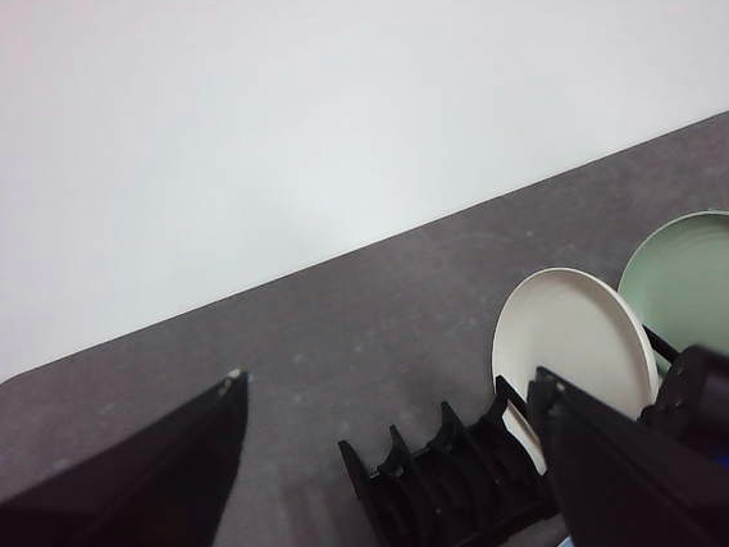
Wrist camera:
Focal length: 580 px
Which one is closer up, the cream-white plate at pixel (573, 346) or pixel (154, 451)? The nearer one is pixel (154, 451).
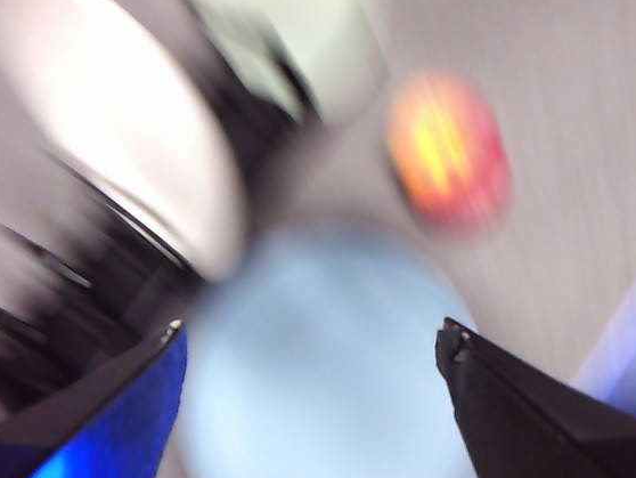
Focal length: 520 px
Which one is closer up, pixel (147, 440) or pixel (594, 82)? The nearer one is pixel (147, 440).
